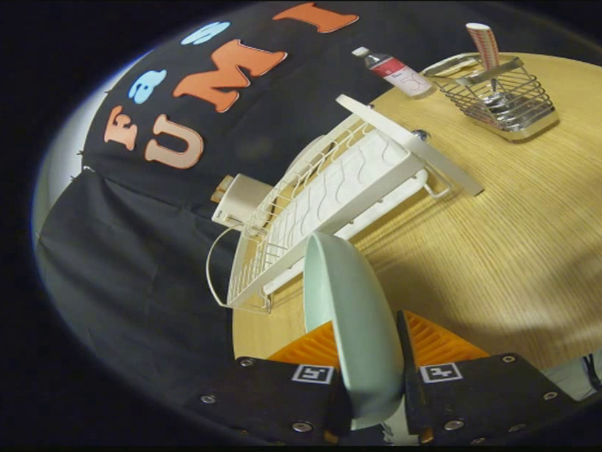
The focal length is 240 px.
the wooden table at <552, 217> observed depth	88 mm
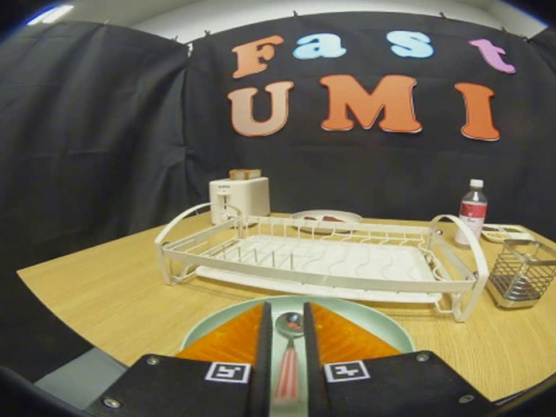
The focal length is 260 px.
the wooden bench at <121, 294> observed depth	331 mm
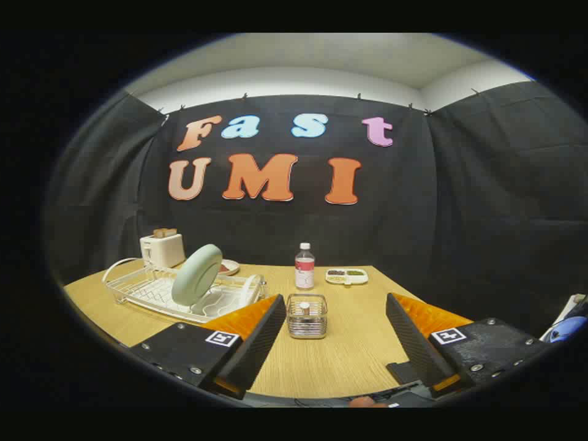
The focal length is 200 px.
the small dish at <229, 266> observed depth	775 mm
